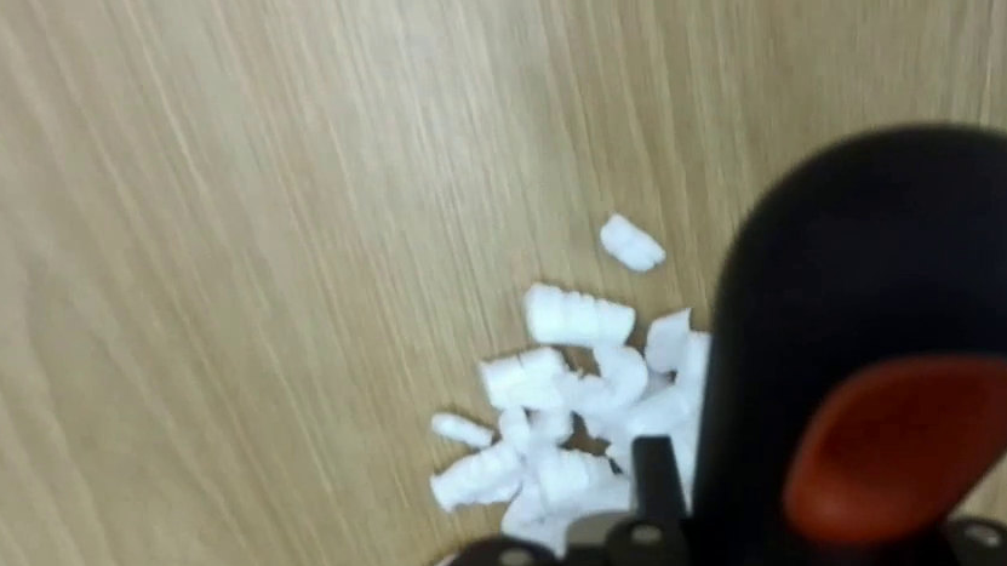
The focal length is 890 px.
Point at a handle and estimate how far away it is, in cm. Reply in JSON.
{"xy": [920, 278], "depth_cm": 7.9}
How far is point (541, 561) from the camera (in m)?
0.118
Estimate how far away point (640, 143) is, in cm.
22.4
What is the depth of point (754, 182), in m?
0.231
